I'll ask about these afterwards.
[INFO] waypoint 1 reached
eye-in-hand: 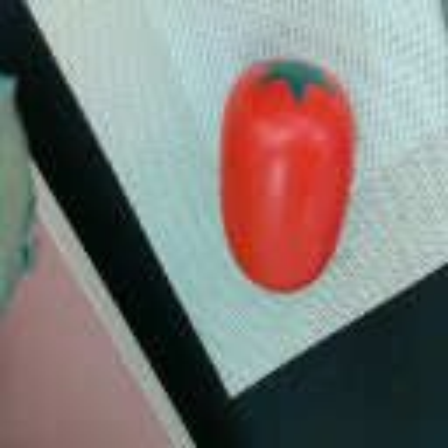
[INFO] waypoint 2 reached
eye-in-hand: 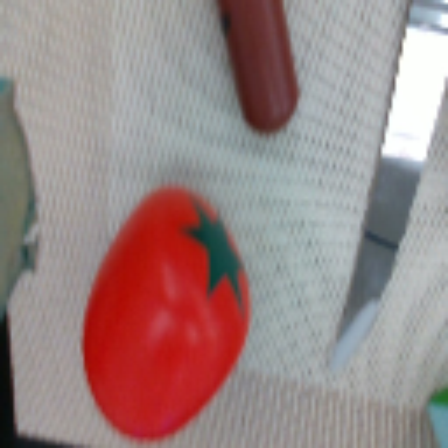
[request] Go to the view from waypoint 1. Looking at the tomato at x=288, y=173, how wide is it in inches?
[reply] Just about 1.7 inches.
